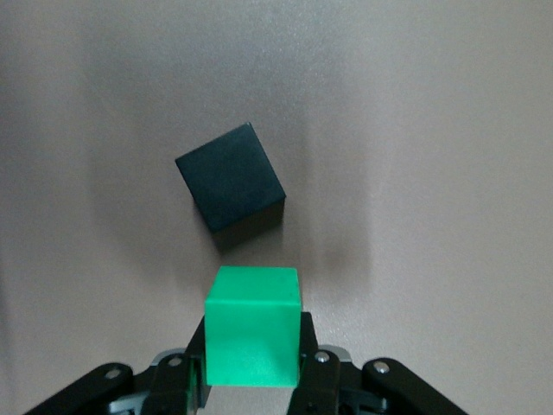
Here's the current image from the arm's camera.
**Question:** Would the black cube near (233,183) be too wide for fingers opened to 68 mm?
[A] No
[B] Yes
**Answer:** A

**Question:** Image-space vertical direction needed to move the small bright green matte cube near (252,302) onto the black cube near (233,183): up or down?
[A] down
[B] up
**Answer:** B

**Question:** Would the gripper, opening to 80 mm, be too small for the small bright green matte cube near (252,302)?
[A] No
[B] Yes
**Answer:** A

